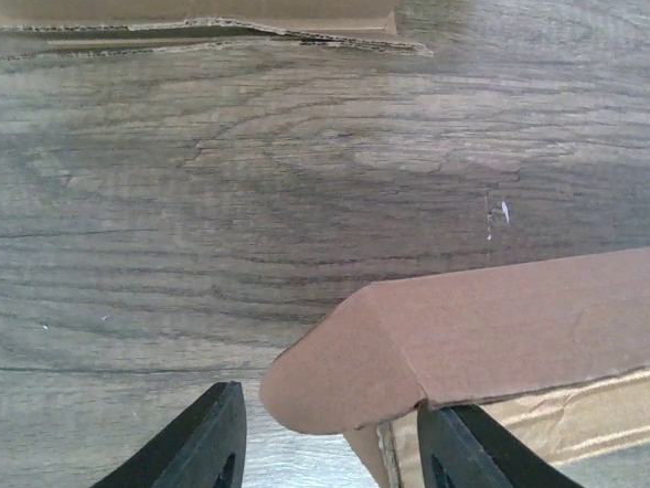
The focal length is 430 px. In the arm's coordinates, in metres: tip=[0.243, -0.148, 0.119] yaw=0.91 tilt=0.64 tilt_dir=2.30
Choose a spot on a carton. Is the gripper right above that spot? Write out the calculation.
Carton: pixel (562, 345)
Going straight down, the gripper lands at: (329, 402)
Error right in the image ≈ 0.056 m
Error up in the image ≈ 0.013 m
Image right, in the arm's axes = (cos(yaw), sin(yaw)) = (cos(0.91), sin(0.91)) = (0.614, 0.790)
Image up, in the arm's axes = (-sin(yaw), cos(yaw)) = (-0.790, 0.614)
Move = error right · image right + error up · image up = 0.056 · (0.614, 0.790) + 0.013 · (-0.790, 0.614) = (0.024, 0.052) m
Target = tip + move = (0.243, -0.148) + (0.024, 0.052) = (0.267, -0.096) m
Distance to move = √(0.024² + 0.052²) = 0.057 m
Lined up (within 0.02 m)? 0.057 ≥ 0.02, so no
